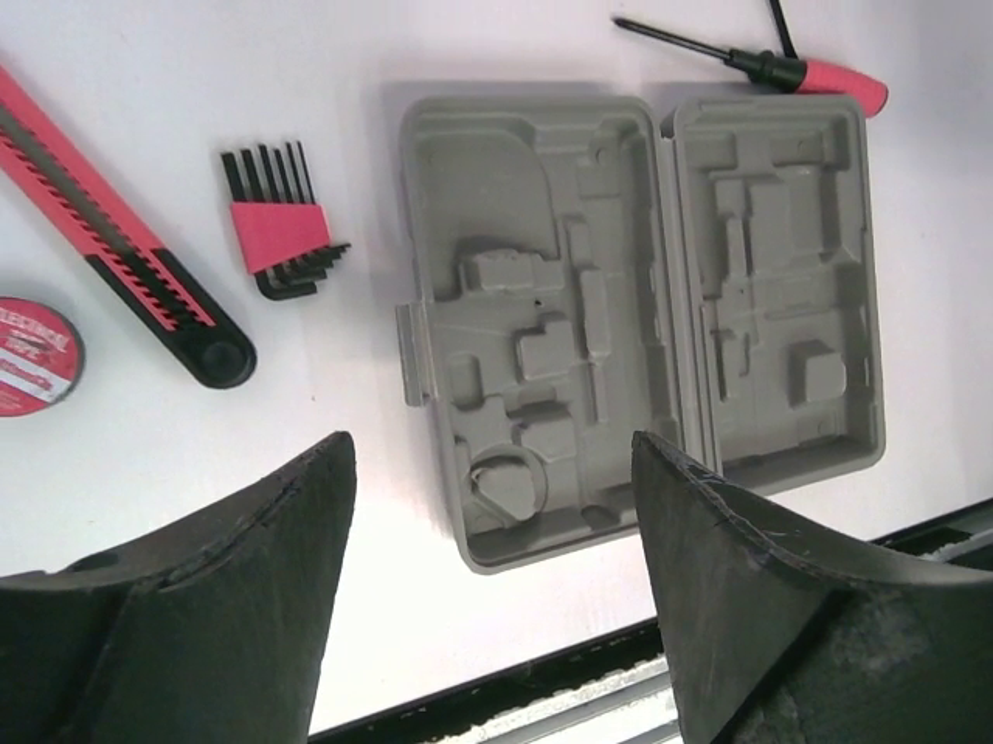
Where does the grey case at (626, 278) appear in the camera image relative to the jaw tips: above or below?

Above.

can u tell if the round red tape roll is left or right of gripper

Left.

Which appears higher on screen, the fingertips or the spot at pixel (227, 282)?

The spot at pixel (227, 282).

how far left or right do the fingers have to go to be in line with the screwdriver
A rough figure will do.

0.16 m to the right.

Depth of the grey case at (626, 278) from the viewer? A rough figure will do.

0.29 m.

